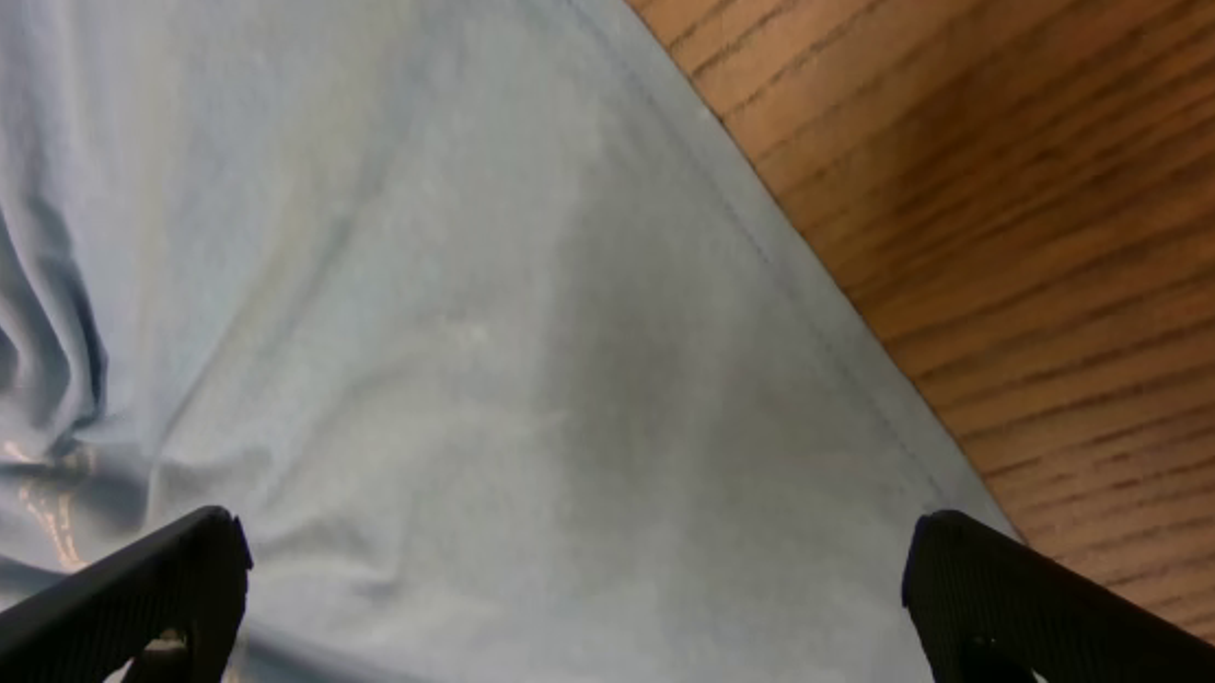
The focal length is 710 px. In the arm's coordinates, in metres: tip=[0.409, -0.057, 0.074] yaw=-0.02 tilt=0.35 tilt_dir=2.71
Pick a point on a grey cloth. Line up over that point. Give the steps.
Grey cloth: at (395, 296)
Spot straight below the gripper: (687, 339)
Error right in the image ≈ -0.081 m
Error up in the image ≈ 0.001 m
Image right, in the arm's axes = (cos(yaw), sin(yaw)) = (cos(-0.02), sin(-0.02)) = (1.000, -0.020)
Image up, in the arm's axes = (-sin(yaw), cos(yaw)) = (0.020, 1.000)
Move = error right × image right + error up × image up = -0.081 × (1.000, -0.020) + 0.001 × (0.020, 1.000) = (-0.081, 0.003) m
Goal = tip + move = (0.409, -0.057) + (-0.081, 0.003) = (0.328, -0.054) m
Distance to move = √((-0.081)² + 0.003²) = 0.081 m
Lined up before moving (within 0.02 m)? 0.081 ≥ 0.02, so no
